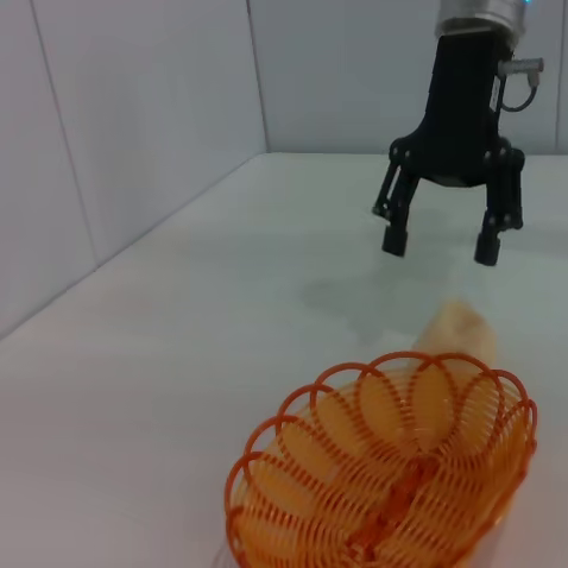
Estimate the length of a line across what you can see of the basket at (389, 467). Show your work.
Physical size ≈ 14.8 cm
Edges: (240, 459), (530, 459)
Size in the image = 530 - 240 = 290 px
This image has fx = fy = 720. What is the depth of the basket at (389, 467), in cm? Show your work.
Distance from the camera = focal length · physical size / size in the image = 720 · 14.8 / 290 = 36.7 cm
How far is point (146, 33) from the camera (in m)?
0.700
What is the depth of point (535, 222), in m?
0.728
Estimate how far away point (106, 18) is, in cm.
64.0
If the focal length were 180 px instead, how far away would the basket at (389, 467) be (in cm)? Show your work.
Distance from the camera = focal length · physical size / size in the image = 180 · 14.8 / 290 = 9.2 cm
